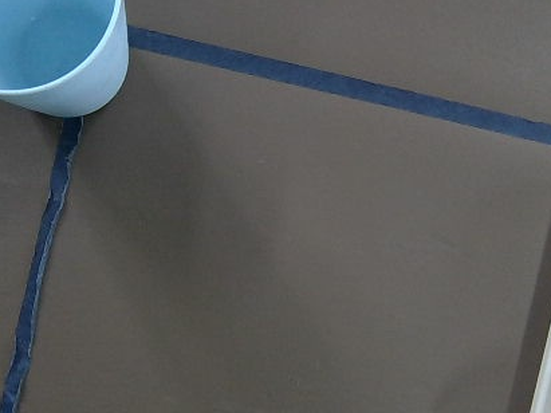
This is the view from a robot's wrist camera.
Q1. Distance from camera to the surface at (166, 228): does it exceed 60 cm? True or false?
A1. false

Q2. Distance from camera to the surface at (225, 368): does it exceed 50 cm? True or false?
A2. false

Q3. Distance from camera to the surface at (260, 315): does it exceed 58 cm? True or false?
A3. false

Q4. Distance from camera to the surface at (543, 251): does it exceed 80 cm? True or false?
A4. false

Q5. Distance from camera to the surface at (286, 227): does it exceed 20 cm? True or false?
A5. true

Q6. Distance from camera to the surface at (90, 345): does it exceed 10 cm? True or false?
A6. true

